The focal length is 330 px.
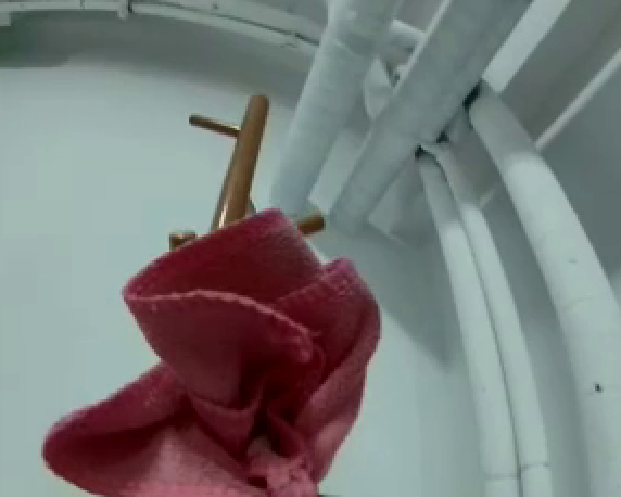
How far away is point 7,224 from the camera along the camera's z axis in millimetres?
649

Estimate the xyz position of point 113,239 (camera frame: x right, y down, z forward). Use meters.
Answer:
(-0.479, -0.040, 0.733)

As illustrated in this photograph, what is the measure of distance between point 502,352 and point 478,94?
55.7cm

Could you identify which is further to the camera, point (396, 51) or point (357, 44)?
point (396, 51)

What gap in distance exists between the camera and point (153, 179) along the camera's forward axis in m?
0.902

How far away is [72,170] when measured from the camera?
2.712 ft

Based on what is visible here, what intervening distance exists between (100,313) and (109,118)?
768 mm

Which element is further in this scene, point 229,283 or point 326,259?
point 326,259

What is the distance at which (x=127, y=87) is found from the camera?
117.3 cm

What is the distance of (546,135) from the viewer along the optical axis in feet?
2.451

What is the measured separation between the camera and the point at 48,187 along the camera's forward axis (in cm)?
76.2

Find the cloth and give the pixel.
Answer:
(237,367)

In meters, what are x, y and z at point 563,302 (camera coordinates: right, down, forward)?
(0.348, 0.056, 0.392)

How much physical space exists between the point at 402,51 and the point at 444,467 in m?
1.093

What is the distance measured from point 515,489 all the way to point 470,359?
22.5 centimetres

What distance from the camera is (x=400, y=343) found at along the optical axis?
0.857 metres

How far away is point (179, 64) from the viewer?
1.414 metres

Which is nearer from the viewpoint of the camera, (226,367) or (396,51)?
(226,367)

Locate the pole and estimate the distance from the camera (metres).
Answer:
(237, 166), 0.376 metres
